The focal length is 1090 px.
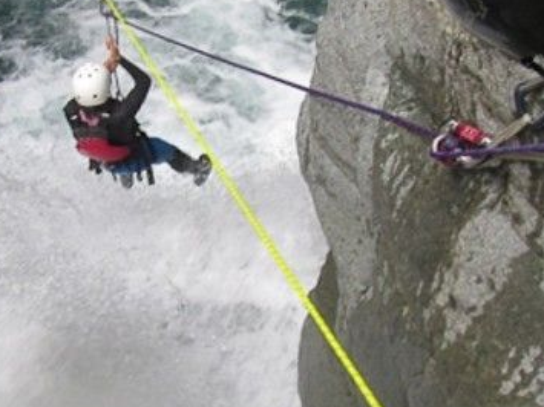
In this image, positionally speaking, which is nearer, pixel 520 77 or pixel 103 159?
pixel 520 77

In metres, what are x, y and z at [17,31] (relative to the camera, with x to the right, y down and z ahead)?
(-2.25, -1.52, 9.49)

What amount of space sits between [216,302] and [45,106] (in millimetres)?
3079

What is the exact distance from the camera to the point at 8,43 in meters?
9.39

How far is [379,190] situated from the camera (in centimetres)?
389

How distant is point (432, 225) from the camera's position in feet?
11.8

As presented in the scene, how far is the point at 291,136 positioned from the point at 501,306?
4846mm

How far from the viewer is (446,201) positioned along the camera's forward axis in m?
3.53

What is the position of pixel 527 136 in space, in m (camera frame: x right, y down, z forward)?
(0.74, -0.19, 3.18)

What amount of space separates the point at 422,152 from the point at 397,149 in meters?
0.15

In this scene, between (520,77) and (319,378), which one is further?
(319,378)

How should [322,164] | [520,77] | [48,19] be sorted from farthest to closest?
[48,19], [322,164], [520,77]

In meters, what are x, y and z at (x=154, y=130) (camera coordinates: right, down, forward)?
(-0.92, -0.57, 8.45)

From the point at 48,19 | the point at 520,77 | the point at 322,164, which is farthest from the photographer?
the point at 48,19

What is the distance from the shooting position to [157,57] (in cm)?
913

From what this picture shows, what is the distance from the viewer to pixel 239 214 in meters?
7.08

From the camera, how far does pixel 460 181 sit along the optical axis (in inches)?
137

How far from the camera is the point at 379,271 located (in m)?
4.05

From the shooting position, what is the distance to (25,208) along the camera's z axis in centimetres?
758

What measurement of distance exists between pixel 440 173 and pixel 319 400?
1.62 meters

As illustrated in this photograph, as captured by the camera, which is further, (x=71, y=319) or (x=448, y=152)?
(x=71, y=319)

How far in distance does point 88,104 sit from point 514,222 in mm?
2802

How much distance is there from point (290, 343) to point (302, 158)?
176cm
